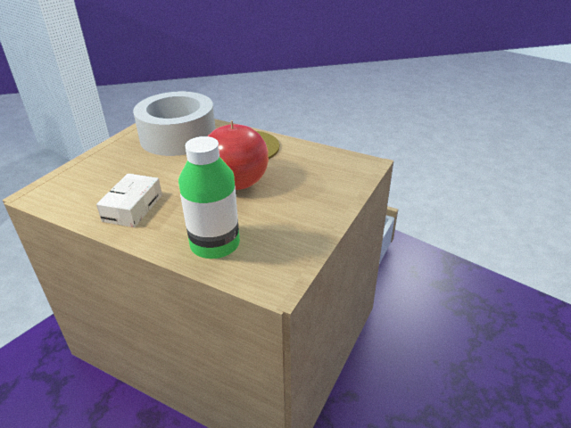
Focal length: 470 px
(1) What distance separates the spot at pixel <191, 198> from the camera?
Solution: 0.445 m.
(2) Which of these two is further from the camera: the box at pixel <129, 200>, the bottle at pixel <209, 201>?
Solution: The box.
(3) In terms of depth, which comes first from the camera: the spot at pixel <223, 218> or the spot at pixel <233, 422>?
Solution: The spot at pixel <223, 218>.
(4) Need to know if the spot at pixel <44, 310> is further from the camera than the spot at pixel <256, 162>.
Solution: Yep.
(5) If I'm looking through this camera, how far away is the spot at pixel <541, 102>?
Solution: 3.659 m.
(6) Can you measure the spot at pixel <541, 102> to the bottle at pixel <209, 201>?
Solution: 3.900 m.
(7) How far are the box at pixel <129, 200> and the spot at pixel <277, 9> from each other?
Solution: 3.860 m.
